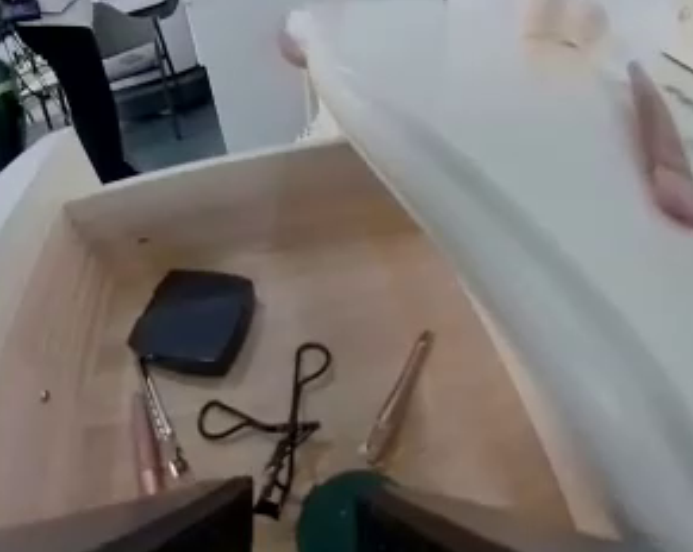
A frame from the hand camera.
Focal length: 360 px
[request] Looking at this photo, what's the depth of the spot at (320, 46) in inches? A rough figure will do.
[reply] 7 inches
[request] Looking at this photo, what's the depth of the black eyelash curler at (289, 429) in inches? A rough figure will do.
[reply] 7 inches
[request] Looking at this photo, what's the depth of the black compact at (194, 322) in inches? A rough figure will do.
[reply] 8 inches
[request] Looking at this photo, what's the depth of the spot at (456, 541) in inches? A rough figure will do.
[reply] 2 inches
